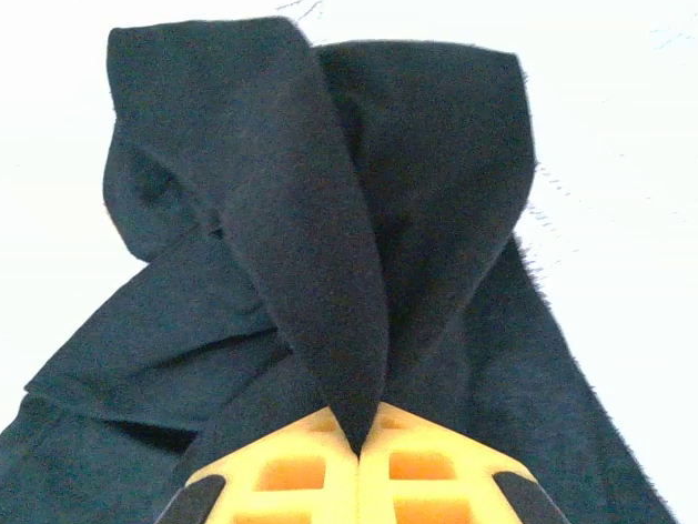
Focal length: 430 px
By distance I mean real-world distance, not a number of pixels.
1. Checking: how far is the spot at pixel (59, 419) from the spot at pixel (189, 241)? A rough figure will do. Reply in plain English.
My estimate is 12 cm.
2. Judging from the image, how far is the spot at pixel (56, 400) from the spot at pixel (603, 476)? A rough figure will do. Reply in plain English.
Around 26 cm, point to point.
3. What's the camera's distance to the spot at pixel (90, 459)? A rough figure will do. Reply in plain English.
It's about 22 cm away.
